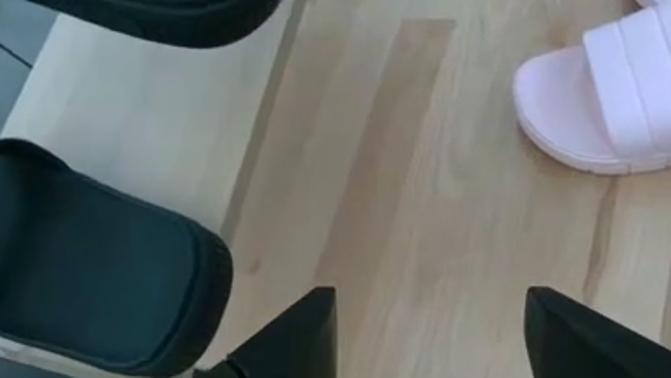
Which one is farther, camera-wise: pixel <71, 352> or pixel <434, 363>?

Pixel <434, 363>

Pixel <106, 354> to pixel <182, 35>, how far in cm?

About 13.9 centimetres

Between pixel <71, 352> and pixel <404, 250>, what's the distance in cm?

About 22.8 centimetres

